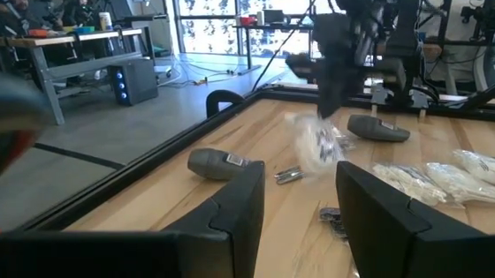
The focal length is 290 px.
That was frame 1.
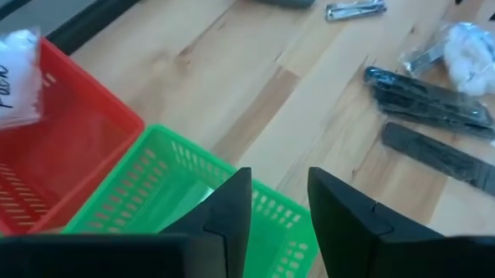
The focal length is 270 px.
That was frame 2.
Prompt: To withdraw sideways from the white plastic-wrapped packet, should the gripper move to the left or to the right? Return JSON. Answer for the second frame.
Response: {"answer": "right"}

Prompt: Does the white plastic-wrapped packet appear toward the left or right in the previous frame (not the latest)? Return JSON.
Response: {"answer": "right"}

